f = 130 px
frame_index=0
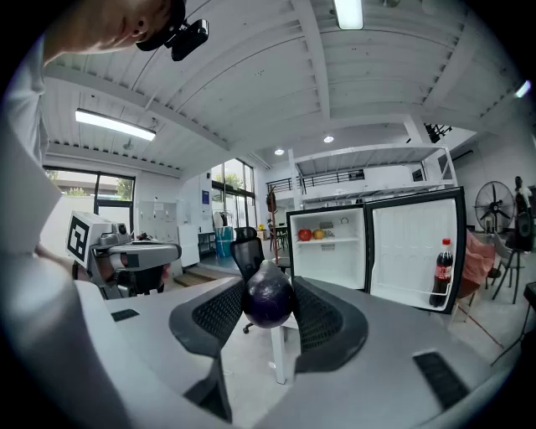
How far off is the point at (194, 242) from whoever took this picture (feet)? 9.8 ft
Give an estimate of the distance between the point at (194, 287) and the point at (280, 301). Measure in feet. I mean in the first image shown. 0.2 ft
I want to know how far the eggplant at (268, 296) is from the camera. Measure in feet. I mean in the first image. 0.3 ft
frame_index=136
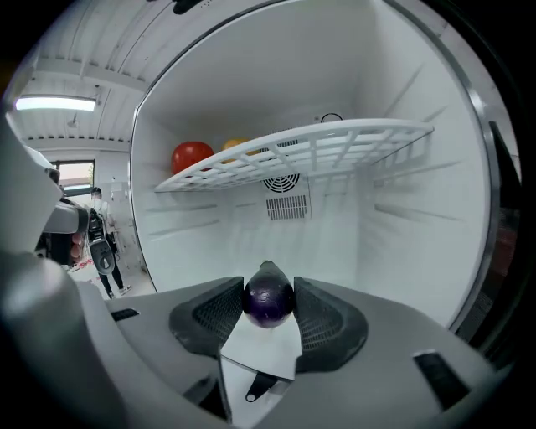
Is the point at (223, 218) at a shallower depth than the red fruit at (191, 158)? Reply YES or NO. NO
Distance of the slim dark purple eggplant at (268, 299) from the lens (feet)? 0.3 ft
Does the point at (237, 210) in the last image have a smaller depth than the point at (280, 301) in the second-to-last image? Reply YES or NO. NO
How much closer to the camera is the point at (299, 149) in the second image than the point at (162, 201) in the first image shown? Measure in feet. 7.5 ft
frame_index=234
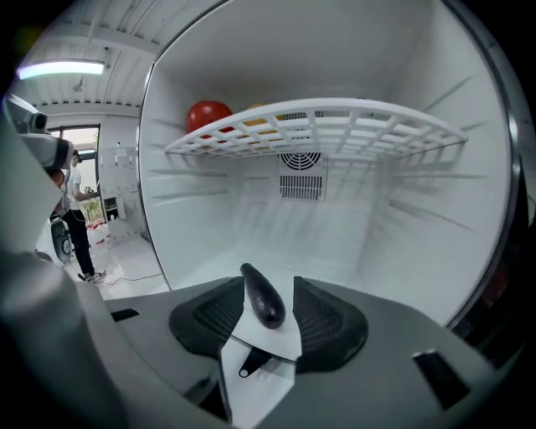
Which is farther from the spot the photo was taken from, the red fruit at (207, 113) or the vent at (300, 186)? the vent
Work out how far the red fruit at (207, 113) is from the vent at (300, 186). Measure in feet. 0.7 ft
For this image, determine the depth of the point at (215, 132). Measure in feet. 0.4 ft
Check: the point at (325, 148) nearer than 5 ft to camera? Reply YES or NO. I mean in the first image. NO
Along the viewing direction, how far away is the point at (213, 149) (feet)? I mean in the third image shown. 0.6 ft
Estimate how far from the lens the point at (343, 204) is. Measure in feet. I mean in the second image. 0.8 ft
